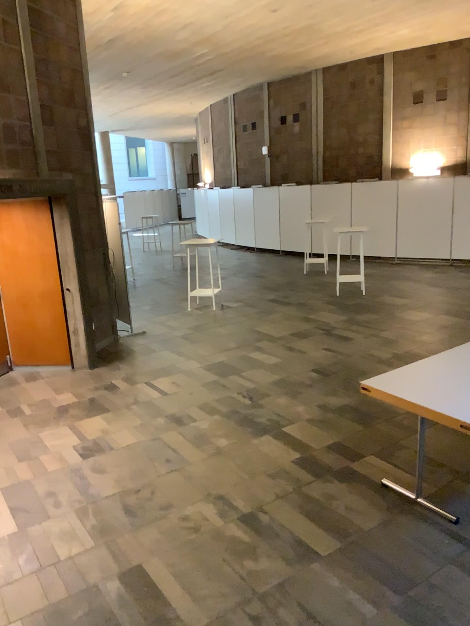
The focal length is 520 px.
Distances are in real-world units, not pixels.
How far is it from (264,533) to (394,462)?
122cm

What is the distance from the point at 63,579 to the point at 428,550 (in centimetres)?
205

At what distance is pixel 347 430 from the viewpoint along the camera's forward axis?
4344 mm

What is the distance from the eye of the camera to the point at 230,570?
2.89 m

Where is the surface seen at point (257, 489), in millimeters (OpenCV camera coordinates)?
(161, 1276, 3611)

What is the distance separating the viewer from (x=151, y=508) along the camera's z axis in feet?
11.3

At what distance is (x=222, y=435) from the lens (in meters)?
4.41

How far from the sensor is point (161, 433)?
451cm

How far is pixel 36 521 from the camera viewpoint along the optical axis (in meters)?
3.37

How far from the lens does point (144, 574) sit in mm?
2885

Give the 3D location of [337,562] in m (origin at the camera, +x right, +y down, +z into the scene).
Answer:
(0.58, 1.43, 2.89)

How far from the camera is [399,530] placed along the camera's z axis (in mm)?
3117

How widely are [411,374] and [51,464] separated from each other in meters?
2.81

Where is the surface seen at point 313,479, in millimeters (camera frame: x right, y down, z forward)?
(564, 1233, 3686)

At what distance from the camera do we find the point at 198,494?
358cm
